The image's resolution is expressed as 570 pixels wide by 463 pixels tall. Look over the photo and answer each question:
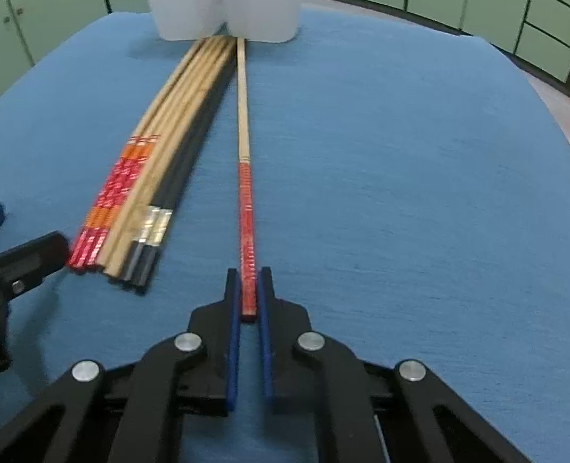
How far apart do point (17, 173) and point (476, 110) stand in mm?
344

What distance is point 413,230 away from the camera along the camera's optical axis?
0.15m

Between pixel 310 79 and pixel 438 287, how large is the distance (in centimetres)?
17.1

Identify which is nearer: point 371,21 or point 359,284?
point 359,284

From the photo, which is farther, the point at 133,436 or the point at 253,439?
the point at 253,439

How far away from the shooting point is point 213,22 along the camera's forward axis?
0.26 m

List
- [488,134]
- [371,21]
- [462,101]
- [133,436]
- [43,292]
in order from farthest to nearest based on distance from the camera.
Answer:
[371,21], [462,101], [488,134], [43,292], [133,436]

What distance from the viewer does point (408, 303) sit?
0.426 feet

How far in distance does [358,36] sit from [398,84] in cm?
9.4

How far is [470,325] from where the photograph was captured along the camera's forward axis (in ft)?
0.40

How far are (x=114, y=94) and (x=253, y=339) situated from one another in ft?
0.70

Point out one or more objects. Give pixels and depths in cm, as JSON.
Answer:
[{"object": "blue cloth", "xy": [407, 171], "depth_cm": 17.2}]

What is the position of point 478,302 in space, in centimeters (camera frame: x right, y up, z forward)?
(8.8, -3.4, 12.9)

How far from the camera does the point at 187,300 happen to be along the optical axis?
5.09 inches

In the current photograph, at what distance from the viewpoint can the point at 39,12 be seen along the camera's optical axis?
2.679 ft

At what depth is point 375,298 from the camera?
131 millimetres

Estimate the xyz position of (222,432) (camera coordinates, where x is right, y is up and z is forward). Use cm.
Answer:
(-2.0, -7.3, 10.1)

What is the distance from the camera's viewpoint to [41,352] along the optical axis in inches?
4.28
